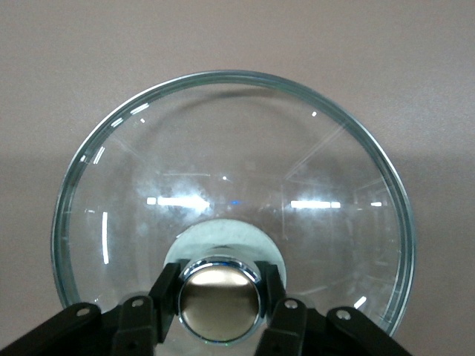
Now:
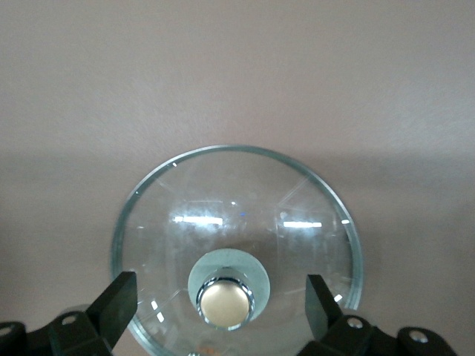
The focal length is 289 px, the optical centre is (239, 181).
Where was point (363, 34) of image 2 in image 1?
out of view
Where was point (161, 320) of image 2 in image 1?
hidden
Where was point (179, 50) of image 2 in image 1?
out of view
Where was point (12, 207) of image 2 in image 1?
out of view
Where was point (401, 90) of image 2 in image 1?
[433, 32]
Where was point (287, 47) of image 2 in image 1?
out of view
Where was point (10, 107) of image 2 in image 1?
out of view
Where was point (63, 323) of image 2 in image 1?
on the gripper
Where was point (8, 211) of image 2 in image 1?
out of view
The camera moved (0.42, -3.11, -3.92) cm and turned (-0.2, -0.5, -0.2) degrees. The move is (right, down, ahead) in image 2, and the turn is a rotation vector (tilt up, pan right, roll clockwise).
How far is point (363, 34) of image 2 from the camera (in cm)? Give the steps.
In image 1: out of view, so can't triangulate
Estimated depth ≈ 24.5 cm
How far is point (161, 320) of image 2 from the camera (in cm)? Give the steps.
In image 1: hidden, so can't triangulate
Estimated depth ≈ 29.2 cm
